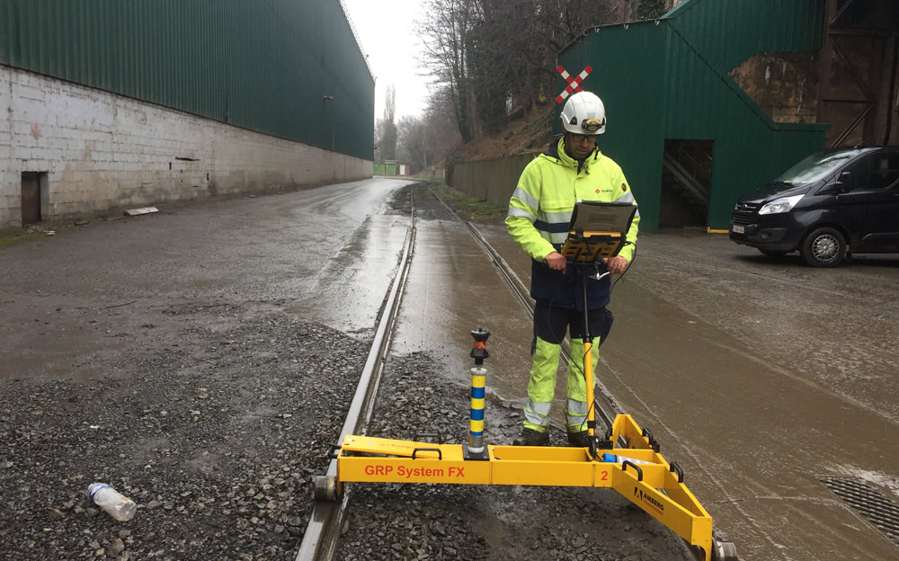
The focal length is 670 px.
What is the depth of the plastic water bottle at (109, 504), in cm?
318.2
